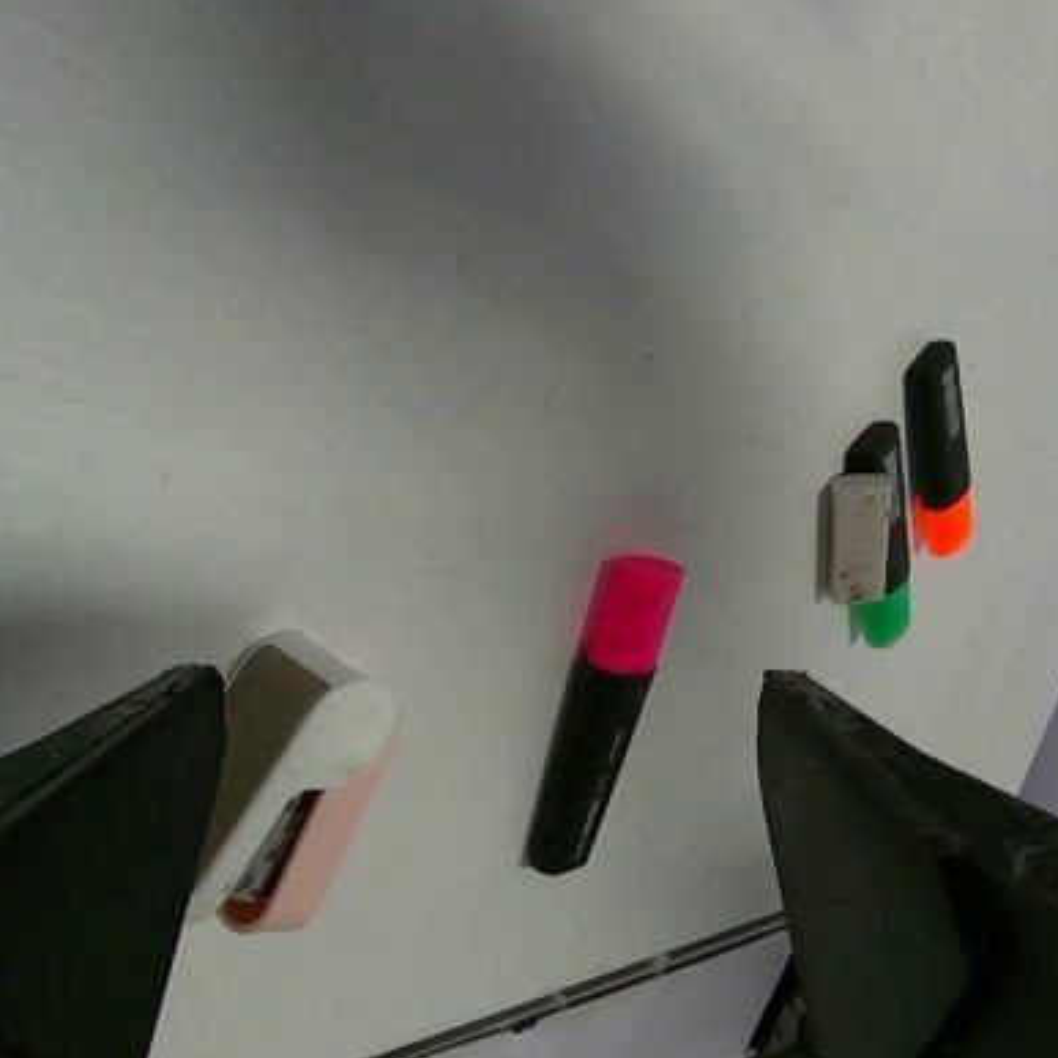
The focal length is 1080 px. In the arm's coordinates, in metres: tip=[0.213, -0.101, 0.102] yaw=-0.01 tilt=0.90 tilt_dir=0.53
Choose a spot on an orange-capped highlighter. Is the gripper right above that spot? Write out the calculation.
Orange-capped highlighter: pixel (930, 384)
Spot straight below the gripper: (148, 510)
Gap right in the picture ~ 0.315 m
Gap up in the picture ~ -0.043 m (measured parallel to the ground, though from here the point appears above the landing spot)
Picture right, in the arm's axes = (cos(yaw), sin(yaw)) = (cos(-0.01), sin(-0.01)) = (1.000, -0.010)
Picture up, in the arm's axes = (-sin(yaw), cos(yaw)) = (0.010, 1.000)
Move = gap right * picture right + gap up * picture up = 0.315 * (1.000, -0.010) + (-0.043) * (0.010, 1.000) = (0.315, -0.046) m
Target = tip + move = (0.213, -0.101) + (0.315, -0.046) = (0.528, -0.147) m
Length of the move = sqrt(0.315**2 + (-0.046)**2) = 0.318 m
Lined up (within 0.02 m)? 0.318 >= 0.02, so no
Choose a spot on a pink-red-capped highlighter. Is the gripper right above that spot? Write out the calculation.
Pink-red-capped highlighter: pixel (638, 586)
Spot straight below the gripper: (148, 510)
Gap right in the picture ~ 0.138 m
Gap up in the picture ~ -0.065 m
Picture right, in the arm's axes = (cos(yaw), sin(yaw)) = (cos(-0.01), sin(-0.01)) = (1.000, -0.010)
Picture up, in the arm's axes = (-sin(yaw), cos(yaw)) = (0.010, 1.000)
Move = gap right * picture right + gap up * picture up = 0.138 * (1.000, -0.010) + (-0.065) * (0.010, 1.000) = (0.137, -0.066) m
Target = tip + move = (0.213, -0.101) + (0.137, -0.066) = (0.350, -0.167) m
Length of the move = sqrt(0.137**2 + (-0.066)**2) = 0.152 m
Lined up (within 0.02 m)? 0.152 >= 0.02, so no
